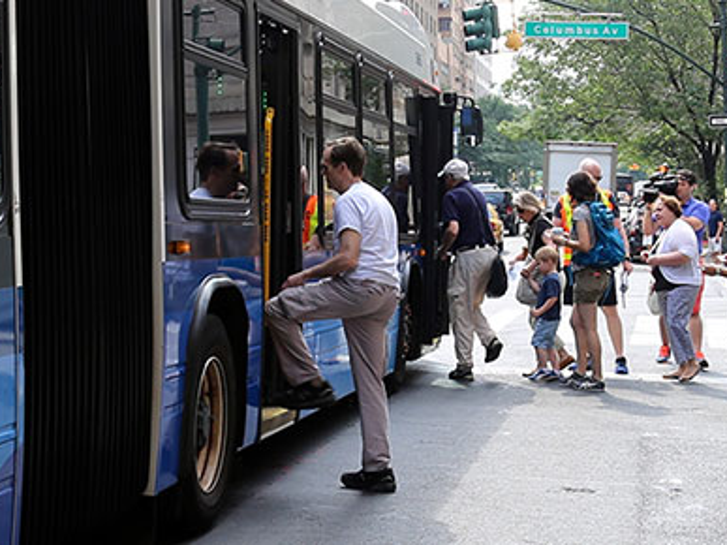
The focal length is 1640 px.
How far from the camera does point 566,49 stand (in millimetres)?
54550

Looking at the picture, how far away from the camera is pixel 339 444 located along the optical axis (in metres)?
10.1

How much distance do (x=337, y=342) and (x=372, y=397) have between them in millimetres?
2015

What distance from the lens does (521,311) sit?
73.8 feet

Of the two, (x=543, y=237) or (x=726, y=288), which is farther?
(x=726, y=288)

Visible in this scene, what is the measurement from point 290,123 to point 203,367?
89.0 inches

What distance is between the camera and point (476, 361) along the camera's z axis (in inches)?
614

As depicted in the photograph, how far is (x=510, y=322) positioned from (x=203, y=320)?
44.3 feet

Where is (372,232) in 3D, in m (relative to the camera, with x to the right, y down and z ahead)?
(0.05, -0.20, 8.12)

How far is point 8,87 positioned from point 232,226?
98.6 inches

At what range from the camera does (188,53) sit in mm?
7120

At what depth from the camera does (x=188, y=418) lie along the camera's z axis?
7001 millimetres

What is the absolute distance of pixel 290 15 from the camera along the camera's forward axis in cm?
901

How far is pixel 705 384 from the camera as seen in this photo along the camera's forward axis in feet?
44.3

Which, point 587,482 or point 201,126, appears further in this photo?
point 587,482

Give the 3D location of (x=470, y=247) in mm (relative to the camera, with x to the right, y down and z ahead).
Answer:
(860, -204, 13211)

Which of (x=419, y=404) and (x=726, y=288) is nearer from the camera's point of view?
(x=419, y=404)

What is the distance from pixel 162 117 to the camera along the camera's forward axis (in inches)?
265

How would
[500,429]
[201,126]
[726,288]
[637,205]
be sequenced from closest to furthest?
1. [201,126]
2. [500,429]
3. [726,288]
4. [637,205]

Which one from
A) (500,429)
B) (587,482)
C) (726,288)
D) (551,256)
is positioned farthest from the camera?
(726,288)

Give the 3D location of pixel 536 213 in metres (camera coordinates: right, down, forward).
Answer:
(1.45, -0.50, 13.72)

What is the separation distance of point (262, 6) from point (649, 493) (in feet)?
10.4

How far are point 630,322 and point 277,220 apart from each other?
39.4 feet
